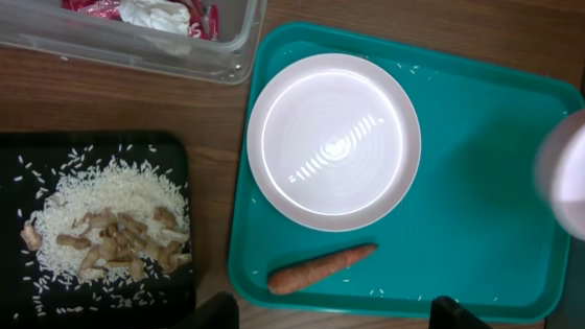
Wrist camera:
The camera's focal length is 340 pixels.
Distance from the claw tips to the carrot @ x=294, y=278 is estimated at 272 millimeters.
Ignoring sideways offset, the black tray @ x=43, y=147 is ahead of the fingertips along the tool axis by 234 millimeters.
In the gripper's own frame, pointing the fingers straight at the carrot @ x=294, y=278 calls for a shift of 43 millimeters left and 169 millimeters down.
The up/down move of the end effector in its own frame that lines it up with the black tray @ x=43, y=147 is 34 millimeters down.
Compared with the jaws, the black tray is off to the left.
